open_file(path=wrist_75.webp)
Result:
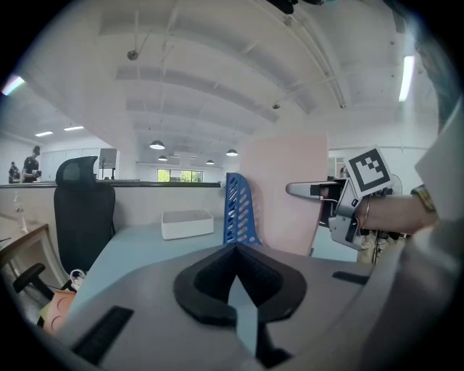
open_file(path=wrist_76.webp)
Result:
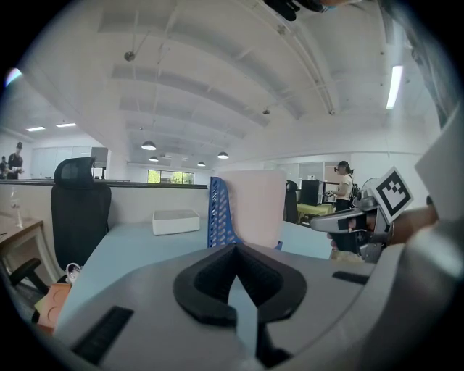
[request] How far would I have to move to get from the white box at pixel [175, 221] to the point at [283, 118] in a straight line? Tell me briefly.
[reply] ~4.26 metres
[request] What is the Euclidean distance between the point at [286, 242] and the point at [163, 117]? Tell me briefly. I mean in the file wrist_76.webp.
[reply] It comes to 4.68 metres.
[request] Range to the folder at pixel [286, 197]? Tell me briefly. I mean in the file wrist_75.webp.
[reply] 0.23 metres from the camera.
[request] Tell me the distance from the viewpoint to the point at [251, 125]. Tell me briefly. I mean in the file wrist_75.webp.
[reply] Looks like 3.98 metres.
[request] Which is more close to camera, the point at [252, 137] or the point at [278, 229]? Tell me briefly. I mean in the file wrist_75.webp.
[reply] Going with the point at [278, 229].
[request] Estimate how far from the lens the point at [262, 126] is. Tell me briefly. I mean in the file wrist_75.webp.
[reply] The camera is 3.99 metres from the point at [262, 126].
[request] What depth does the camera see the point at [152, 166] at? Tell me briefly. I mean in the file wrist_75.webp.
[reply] 4.82 metres or so.
